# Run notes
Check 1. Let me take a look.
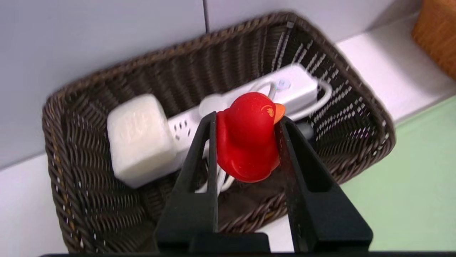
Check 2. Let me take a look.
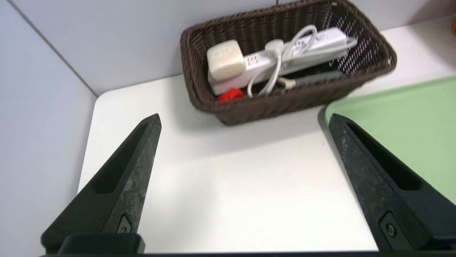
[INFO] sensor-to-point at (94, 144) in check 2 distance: 433 mm.
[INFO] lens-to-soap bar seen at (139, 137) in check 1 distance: 226 mm.
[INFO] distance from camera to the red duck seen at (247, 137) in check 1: 115 mm.
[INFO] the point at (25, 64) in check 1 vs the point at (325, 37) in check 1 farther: The point at (325, 37) in check 1.
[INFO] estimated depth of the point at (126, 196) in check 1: 252 mm.
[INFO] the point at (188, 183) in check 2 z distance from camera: 361 mm.
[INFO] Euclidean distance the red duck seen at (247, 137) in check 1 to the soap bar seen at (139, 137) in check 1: 147 mm.
